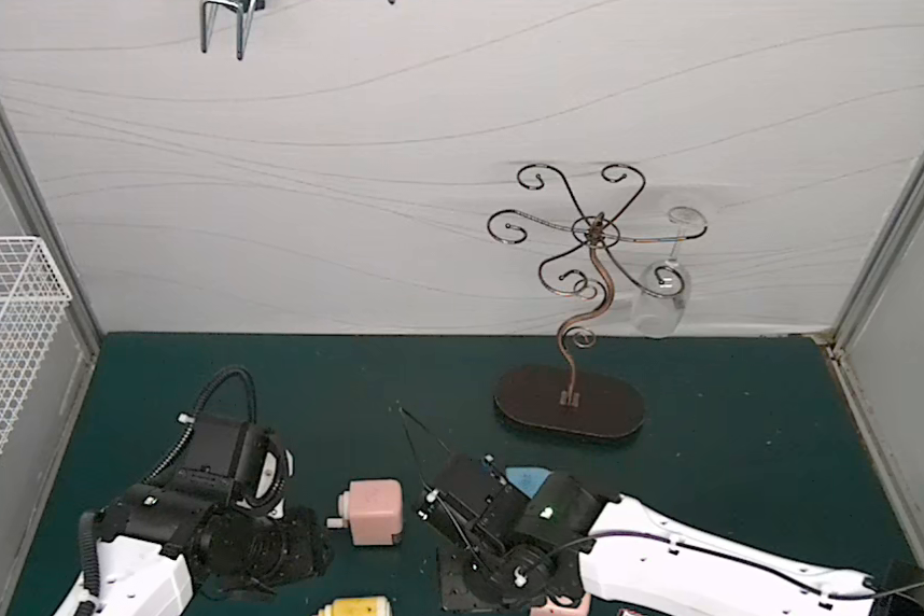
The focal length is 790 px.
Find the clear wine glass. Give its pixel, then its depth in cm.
(656, 310), 102.8 cm
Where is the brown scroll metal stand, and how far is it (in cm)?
(567, 400), 113.6 cm
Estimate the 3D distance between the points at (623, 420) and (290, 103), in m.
0.611
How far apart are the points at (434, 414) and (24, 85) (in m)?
0.662
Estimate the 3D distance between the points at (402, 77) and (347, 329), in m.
0.412
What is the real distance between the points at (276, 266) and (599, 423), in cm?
52.2
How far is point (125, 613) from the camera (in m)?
0.502
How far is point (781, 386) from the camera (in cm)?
118.4
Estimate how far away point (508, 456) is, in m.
1.111
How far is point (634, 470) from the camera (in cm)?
110.5
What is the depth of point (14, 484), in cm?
107.0
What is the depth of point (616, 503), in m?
0.569
